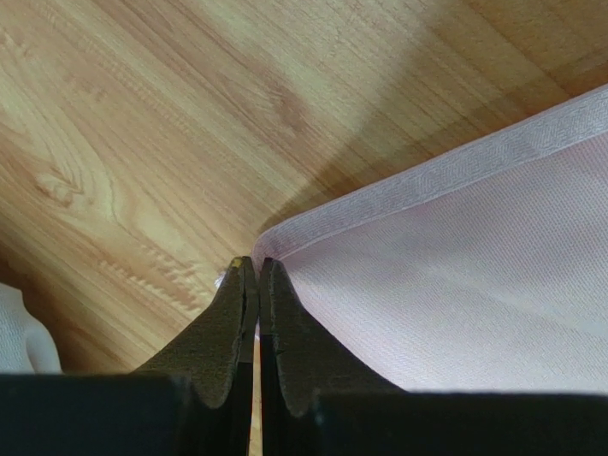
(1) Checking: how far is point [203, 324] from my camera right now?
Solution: Around 9.8 centimeters.
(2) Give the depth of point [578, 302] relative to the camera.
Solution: Around 12.3 centimeters.
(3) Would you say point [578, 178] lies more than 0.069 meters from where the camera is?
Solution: Yes.
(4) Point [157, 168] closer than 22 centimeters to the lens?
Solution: Yes.
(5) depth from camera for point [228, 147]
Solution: Around 13.7 centimeters.
